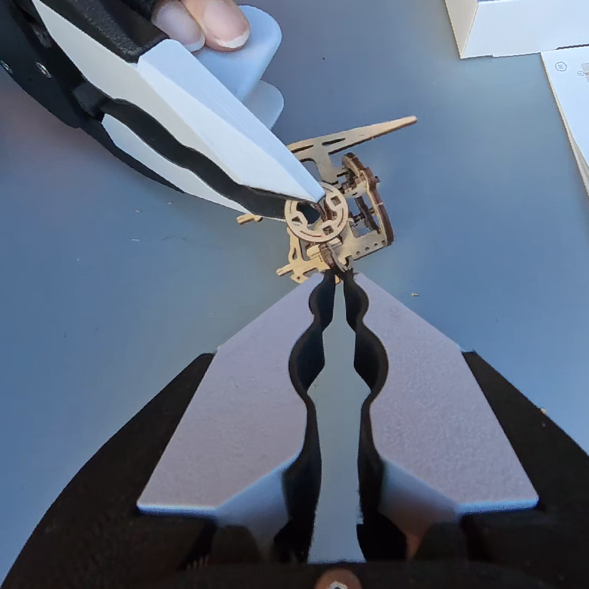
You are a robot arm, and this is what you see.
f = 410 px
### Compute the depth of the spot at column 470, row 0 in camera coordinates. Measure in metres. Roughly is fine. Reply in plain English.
The distance between the lens and the spot at column 470, row 0 is 0.21 m.

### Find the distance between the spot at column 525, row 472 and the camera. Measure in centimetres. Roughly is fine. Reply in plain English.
The z-distance from the camera to the spot at column 525, row 472 is 6 cm.

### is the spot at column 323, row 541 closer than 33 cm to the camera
yes

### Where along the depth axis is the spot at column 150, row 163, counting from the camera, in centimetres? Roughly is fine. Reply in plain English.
From where the picture was taken, the spot at column 150, row 163 is about 19 cm away.

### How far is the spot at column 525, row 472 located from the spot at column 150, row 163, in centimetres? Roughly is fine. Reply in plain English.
Between the spot at column 525, row 472 and the spot at column 150, row 163, the distance is 18 cm.

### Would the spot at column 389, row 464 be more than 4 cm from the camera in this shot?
yes

